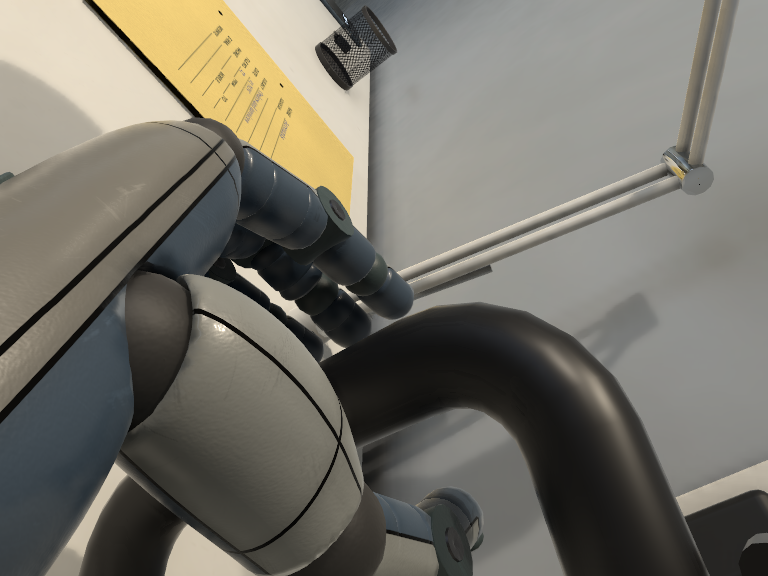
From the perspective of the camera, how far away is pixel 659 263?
41.7 centimetres

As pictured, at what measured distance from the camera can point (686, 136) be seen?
0.356 meters

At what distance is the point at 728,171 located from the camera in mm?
435

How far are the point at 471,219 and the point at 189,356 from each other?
552mm

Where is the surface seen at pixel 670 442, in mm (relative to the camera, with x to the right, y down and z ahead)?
(148, 80, 325)

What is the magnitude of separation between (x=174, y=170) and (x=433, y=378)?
0.221ft

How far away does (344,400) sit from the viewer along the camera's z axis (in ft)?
0.467

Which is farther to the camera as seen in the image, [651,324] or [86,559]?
[651,324]

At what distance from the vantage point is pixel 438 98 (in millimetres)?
923

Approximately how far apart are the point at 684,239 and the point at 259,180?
361mm

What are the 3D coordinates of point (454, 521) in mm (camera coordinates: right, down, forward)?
(15, 50, 135)

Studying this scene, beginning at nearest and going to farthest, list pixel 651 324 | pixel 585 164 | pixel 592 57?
1. pixel 651 324
2. pixel 585 164
3. pixel 592 57

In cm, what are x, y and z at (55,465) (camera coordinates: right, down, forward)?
(-3.2, 1.7, 6.2)

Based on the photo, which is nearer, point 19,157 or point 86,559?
point 86,559

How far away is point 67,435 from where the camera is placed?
0.208 feet

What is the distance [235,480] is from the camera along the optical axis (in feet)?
0.275

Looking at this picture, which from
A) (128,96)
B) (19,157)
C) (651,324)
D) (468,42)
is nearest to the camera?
(19,157)

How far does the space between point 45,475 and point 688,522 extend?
26.5cm

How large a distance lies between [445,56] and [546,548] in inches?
34.94

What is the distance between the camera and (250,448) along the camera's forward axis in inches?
3.28

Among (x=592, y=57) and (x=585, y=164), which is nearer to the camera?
(x=585, y=164)

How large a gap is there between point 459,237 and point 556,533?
0.502 metres

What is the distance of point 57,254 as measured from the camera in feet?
0.236
